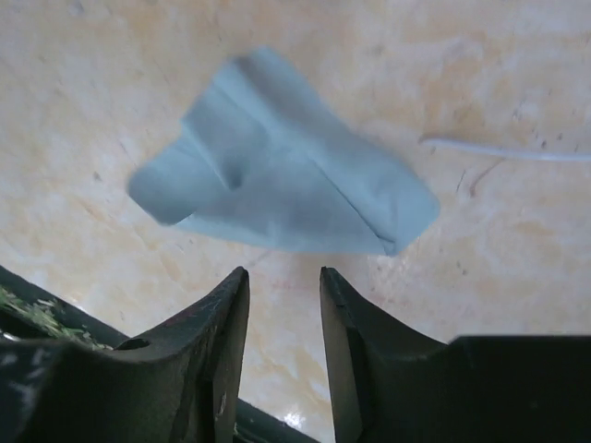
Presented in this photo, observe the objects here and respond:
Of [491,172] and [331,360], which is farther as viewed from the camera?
[491,172]

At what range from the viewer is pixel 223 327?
9.1 centimetres

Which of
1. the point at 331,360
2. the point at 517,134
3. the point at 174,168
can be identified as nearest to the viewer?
the point at 331,360

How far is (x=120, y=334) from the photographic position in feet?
0.768

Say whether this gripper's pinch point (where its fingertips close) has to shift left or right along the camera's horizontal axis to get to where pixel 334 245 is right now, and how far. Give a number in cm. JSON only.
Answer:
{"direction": "right", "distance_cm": 2.6}

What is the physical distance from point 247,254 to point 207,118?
3.09 inches

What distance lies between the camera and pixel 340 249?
0.202 m

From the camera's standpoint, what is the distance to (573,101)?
17.4cm

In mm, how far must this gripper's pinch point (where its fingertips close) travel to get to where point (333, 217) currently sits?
61

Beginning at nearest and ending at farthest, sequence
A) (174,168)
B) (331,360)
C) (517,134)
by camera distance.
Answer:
(331,360) < (517,134) < (174,168)

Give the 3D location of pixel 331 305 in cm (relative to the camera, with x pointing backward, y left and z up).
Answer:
(-11.0, -1.1, -2.5)

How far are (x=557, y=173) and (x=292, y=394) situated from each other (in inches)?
7.60

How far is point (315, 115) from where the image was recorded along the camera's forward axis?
0.623 feet

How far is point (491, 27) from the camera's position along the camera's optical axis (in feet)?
0.565

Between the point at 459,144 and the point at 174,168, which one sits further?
the point at 174,168

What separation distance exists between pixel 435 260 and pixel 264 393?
0.132 metres

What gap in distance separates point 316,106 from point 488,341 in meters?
0.171

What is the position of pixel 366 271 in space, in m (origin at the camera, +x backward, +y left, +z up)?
(-0.203, -0.040, -0.027)

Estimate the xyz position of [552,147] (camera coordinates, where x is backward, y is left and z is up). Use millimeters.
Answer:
(-179, -129, 39)

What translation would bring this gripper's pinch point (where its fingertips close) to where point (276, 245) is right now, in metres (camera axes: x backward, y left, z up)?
(-0.057, 0.007, 0.008)

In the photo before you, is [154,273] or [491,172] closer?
[491,172]

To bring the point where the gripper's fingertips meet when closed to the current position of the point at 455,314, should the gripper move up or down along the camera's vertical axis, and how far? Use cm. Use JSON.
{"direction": "down", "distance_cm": 3.0}

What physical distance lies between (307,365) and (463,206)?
12.8cm

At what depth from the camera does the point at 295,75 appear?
187 mm

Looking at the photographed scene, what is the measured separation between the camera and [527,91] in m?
0.176

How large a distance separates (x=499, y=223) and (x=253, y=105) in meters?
0.144

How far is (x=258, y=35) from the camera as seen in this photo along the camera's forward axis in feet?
0.608
